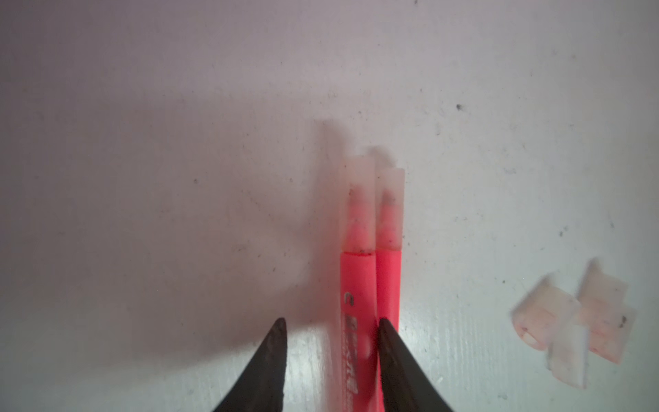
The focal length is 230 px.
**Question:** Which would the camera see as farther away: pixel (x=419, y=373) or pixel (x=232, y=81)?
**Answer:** Pixel (x=232, y=81), I'd say.

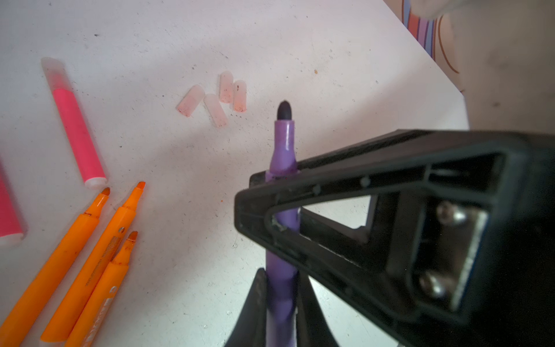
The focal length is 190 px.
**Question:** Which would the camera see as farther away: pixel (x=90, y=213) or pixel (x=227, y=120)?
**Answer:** Pixel (x=227, y=120), I'd say.

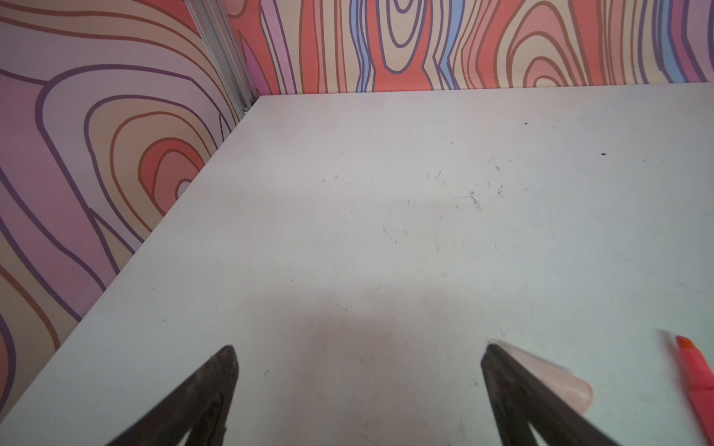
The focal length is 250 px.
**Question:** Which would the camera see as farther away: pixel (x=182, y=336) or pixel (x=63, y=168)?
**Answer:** Pixel (x=63, y=168), I'd say.

